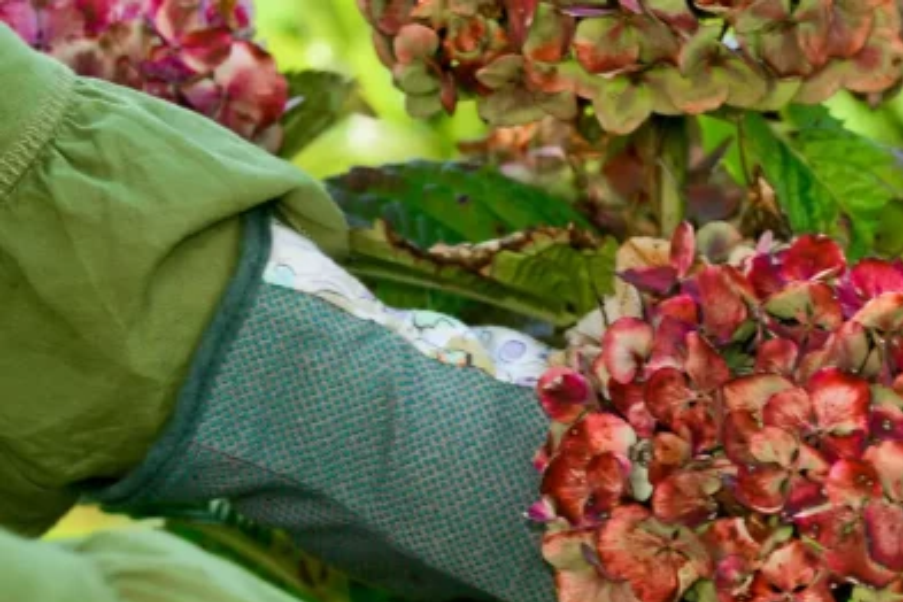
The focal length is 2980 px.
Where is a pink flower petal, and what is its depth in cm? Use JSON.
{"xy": [651, 557], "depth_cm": 86.5}
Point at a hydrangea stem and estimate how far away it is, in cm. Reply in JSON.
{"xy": [672, 171], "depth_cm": 102.0}
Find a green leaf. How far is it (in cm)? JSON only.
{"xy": [497, 269], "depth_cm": 102.9}
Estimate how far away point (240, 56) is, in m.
1.07
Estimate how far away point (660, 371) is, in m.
0.87
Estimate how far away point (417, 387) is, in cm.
91.7
